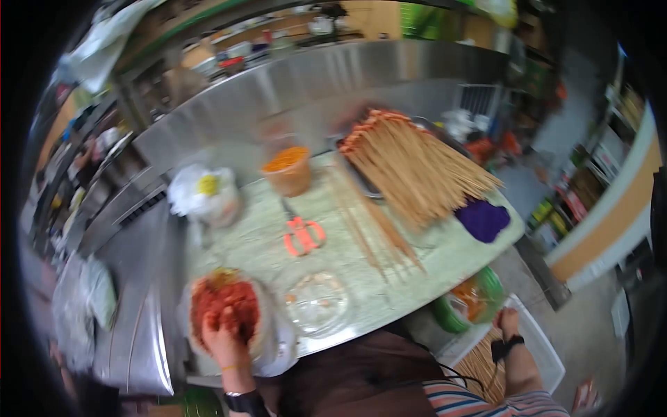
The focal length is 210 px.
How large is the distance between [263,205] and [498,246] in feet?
2.158

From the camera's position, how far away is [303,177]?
56.6 cm

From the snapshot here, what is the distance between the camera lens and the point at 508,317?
1.469 feet

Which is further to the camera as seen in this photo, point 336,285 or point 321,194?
point 321,194

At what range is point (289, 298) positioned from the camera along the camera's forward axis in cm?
43.3

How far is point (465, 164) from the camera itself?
0.531 metres

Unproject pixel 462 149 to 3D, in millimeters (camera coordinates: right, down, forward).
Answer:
(389, -233, 594)

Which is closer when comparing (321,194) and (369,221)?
(369,221)

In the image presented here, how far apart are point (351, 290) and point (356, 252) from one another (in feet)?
0.298

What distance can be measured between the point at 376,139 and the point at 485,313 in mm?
750

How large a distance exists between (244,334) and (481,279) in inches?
33.59

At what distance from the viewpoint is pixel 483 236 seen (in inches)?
17.87

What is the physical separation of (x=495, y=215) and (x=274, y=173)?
58.7cm

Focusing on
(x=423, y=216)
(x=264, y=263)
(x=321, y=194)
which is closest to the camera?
(x=423, y=216)

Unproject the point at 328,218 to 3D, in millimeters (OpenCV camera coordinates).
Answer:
(-39, -5, 538)

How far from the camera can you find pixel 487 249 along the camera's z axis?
1.455 ft

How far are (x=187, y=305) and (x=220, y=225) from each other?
258 mm

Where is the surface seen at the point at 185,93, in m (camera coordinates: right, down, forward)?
(-0.465, -0.371, 0.411)

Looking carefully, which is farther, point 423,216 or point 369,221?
point 369,221

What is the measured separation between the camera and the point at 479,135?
1.008 metres

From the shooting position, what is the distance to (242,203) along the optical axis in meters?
0.597

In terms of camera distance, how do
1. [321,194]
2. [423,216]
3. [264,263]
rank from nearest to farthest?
[423,216] → [264,263] → [321,194]

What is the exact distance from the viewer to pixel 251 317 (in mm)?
385
